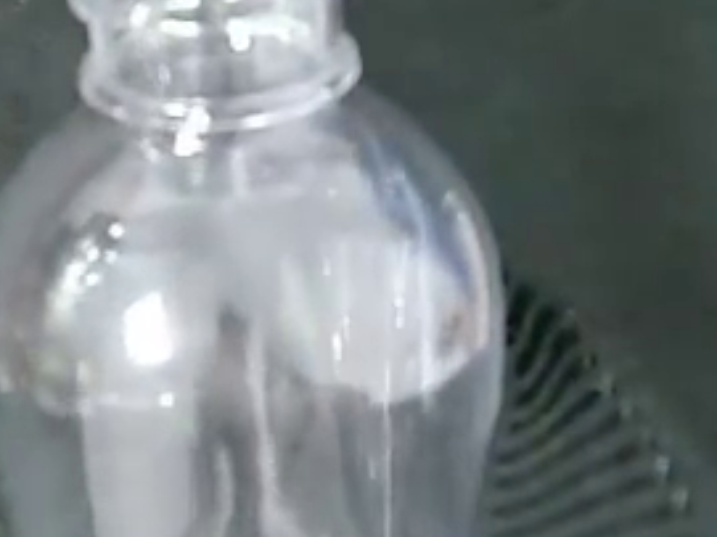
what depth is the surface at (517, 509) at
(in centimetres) 9.8 centimetres.
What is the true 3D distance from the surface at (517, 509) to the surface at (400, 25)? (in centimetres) 9.0 centimetres.
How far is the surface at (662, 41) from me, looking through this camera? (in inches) 6.9 inches.
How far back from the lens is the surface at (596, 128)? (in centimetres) 17.8 centimetres.
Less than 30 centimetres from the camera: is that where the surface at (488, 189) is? Yep.
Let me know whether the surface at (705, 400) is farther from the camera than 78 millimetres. Yep.
